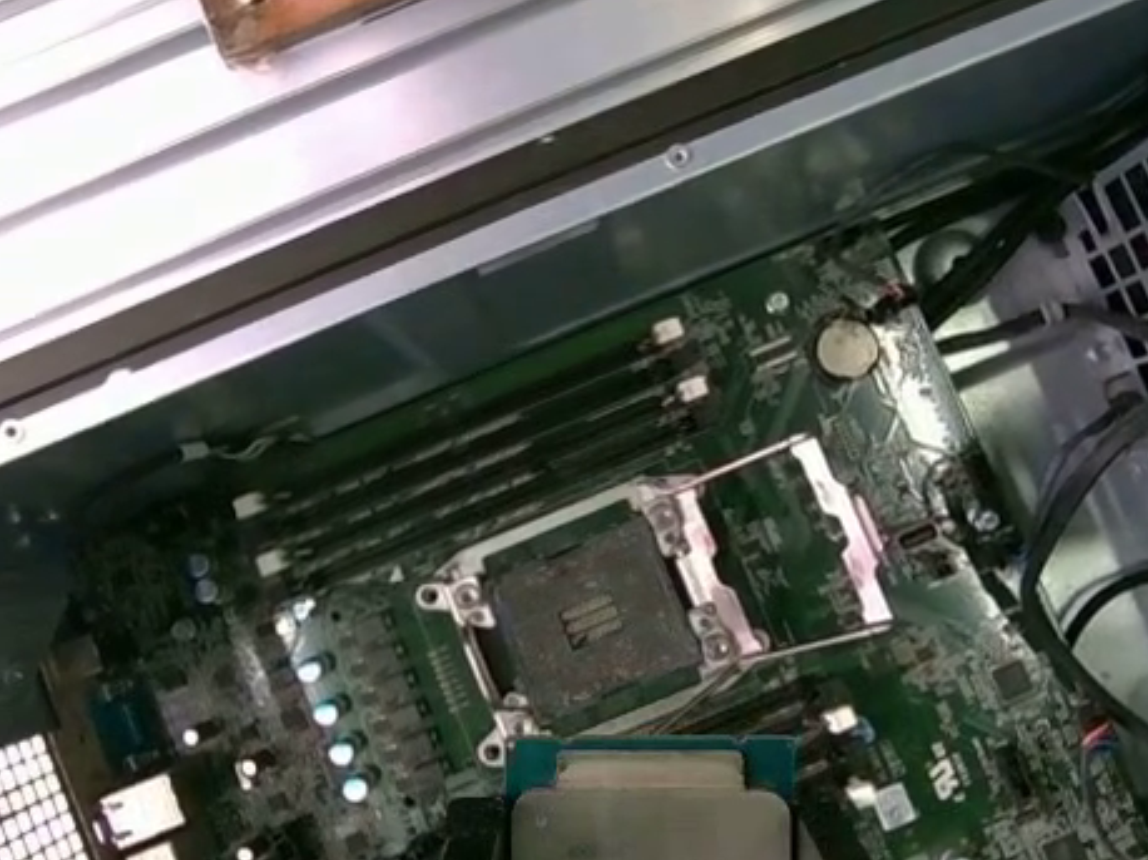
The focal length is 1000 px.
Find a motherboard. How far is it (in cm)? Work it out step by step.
Location: (710, 512)
Endpoints: (175, 856), (979, 582)
Span in the image = √((979 − 175)² + (856 − 582)²) = 849 px
True span ≈ 27.3 cm
Depth = focal length × true span ÷ span in the image = 1000 × 27.3 ÷ 849 = 32.2 cm
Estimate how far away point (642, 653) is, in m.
0.327
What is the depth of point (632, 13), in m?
0.365
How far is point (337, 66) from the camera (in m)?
0.367
